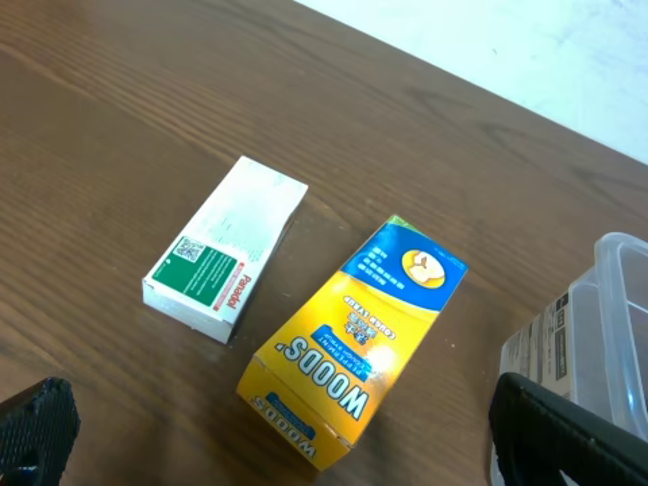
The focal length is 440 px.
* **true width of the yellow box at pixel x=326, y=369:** 54 mm
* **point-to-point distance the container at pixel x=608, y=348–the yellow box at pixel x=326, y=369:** 115 mm
